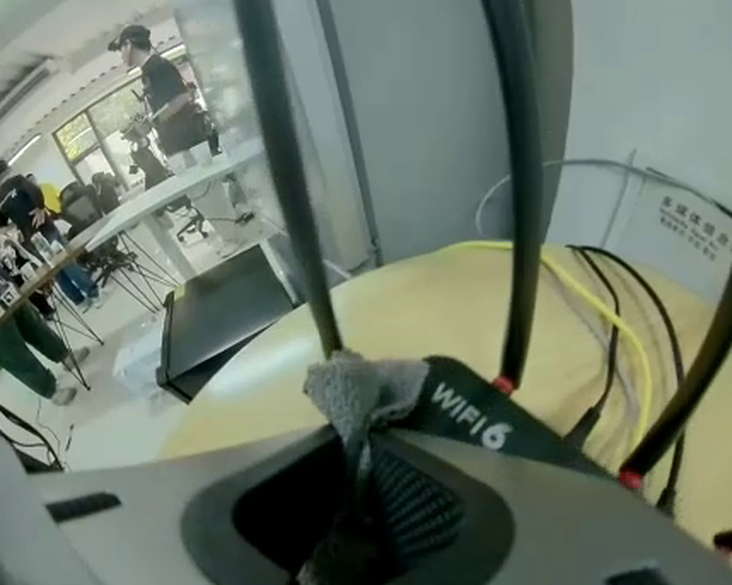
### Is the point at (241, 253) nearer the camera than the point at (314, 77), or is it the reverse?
point at (314, 77)

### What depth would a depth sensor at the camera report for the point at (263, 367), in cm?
20.7

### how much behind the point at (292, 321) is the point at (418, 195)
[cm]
9.7

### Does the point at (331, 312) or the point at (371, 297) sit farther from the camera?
point at (371, 297)

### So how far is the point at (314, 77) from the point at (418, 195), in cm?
20.0

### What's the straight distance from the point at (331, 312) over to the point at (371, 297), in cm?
14.5

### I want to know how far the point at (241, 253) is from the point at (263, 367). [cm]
79.1

